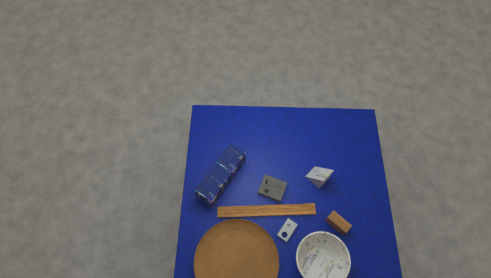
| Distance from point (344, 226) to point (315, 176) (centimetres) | 16.6 |
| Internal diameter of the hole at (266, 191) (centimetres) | 1.3 |
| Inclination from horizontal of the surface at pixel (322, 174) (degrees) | 51 |
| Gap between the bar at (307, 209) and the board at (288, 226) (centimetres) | 0.9 |
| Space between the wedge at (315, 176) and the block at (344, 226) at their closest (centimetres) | 8.2 |
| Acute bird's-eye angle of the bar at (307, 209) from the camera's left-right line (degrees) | 2 |
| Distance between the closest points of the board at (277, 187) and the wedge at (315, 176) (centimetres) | 6.4 |
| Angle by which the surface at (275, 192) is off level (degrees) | 0 |
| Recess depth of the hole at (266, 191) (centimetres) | 1.0 |
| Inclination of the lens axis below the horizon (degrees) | 63 |
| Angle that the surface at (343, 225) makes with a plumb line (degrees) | 89 |
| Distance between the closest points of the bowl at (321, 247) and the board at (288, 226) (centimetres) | 4.2 |
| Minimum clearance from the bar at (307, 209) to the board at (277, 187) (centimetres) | 0.8 |
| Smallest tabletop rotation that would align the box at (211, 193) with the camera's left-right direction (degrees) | 57 |
